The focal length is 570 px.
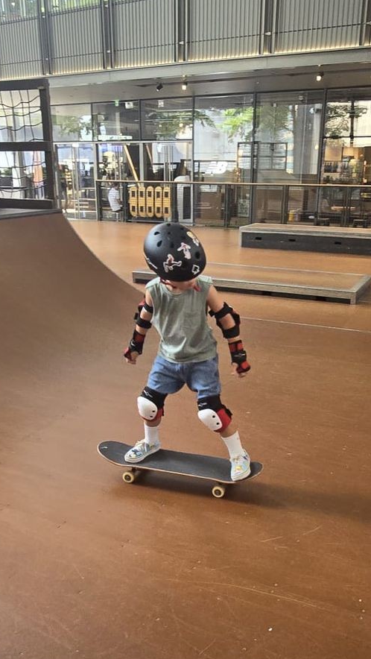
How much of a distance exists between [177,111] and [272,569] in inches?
646

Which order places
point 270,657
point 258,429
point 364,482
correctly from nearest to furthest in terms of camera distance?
point 270,657, point 364,482, point 258,429

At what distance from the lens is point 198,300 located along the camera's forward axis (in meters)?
2.87

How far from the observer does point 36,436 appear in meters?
3.51

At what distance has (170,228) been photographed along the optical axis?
279cm

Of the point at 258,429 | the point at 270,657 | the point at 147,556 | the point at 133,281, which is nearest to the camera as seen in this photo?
the point at 270,657

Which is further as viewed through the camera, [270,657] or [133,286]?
[133,286]

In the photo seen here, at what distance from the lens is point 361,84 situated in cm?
1447

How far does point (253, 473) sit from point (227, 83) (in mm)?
14089

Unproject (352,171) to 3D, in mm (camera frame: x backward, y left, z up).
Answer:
(-15084, -4402, 4060)

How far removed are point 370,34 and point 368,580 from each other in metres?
12.1

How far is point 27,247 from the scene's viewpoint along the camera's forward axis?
20.2 feet

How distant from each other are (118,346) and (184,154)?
1309 centimetres

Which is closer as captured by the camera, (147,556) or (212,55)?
(147,556)

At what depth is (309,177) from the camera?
50.6 feet

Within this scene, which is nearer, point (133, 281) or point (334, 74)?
point (133, 281)

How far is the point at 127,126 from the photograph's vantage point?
18195mm

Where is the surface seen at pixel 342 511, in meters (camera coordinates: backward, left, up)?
(-2.70, -0.77, -0.90)

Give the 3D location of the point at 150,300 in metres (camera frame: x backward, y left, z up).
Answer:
(-2.89, 0.17, 0.13)

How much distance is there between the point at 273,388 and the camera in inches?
170

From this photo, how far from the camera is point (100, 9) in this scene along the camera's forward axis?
1499cm

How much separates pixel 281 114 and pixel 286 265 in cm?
727

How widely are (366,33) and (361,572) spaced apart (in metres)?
12.1
